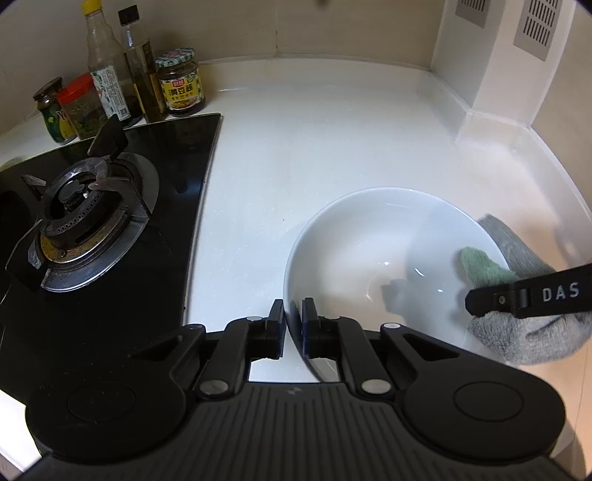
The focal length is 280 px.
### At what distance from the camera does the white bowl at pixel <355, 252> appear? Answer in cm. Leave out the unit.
19.7

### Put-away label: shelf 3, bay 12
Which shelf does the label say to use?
Shelf 3

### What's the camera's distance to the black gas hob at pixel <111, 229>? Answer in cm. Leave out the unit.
22.2

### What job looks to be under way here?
Wiping a bowl with a cloth

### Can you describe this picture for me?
It's a close view of a kitchen counter where black grippers are at work beside a stove with bottles and jars behind it.

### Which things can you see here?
A white bowl, a grey cloth, a black gas hob, several bottles and jars, and black grippers on a white counter.

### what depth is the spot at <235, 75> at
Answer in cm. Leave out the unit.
37.7

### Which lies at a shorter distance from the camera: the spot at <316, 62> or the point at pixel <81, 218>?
point at pixel <81, 218>

